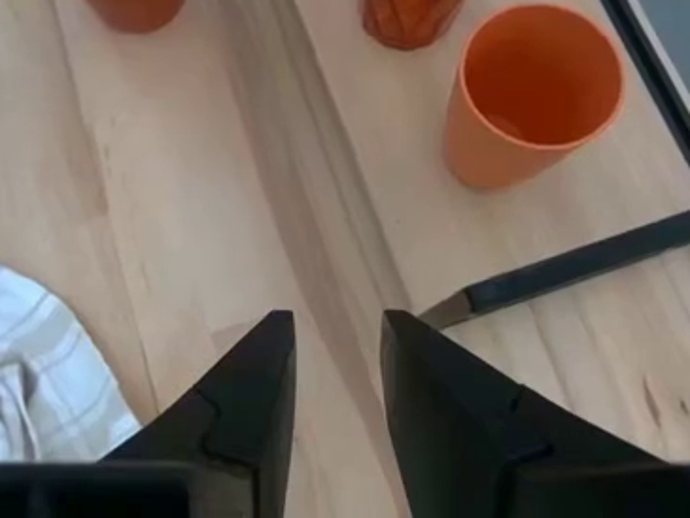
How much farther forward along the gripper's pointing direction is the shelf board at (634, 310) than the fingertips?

26.9 centimetres.

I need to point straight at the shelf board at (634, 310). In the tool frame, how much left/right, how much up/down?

21.9 centimetres to the right, then 13.8 centimetres down.

